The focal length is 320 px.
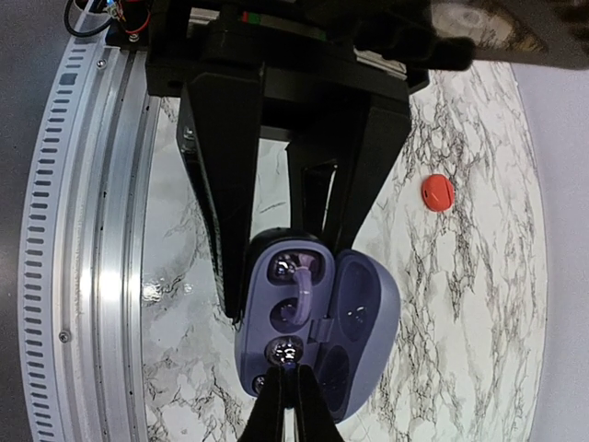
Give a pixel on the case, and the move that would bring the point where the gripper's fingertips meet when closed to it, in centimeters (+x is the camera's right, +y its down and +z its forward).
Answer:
[367,313], offset (2.2, -2.5, -0.7)

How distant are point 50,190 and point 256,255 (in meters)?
0.264

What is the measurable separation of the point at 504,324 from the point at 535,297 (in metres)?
0.125

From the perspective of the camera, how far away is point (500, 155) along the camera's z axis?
0.475m

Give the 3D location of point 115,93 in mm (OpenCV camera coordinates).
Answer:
(-175, -128, 275)

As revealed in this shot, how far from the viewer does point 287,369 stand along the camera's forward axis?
0.307 ft

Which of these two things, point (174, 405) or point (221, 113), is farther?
point (174, 405)

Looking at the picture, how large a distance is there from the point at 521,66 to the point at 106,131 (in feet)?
2.839

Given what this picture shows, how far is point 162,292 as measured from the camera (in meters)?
0.265

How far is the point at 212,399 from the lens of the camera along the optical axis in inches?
10.31

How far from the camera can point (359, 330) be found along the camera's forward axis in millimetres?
89

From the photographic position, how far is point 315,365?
0.340 ft

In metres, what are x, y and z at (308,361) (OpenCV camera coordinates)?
(0.008, 0.049, 0.103)

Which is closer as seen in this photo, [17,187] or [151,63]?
[151,63]

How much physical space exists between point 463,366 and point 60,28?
0.686 meters

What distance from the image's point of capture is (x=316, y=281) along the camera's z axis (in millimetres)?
97

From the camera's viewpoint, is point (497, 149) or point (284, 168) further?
point (497, 149)

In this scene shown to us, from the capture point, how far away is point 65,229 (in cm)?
24.2
